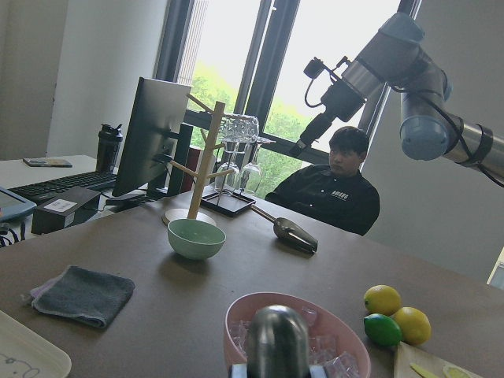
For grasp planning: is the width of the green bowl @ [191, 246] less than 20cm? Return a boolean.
true

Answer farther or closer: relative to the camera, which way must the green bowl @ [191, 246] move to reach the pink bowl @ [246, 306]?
closer

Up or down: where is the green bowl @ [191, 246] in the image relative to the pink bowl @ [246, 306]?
up

